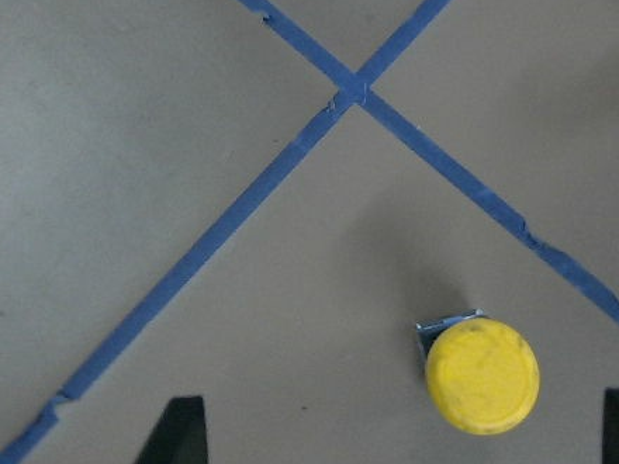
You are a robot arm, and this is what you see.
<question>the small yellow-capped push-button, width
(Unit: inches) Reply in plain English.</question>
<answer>Around 1.6 inches across.</answer>
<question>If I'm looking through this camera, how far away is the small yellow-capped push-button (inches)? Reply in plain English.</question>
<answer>The depth is 9.7 inches.</answer>
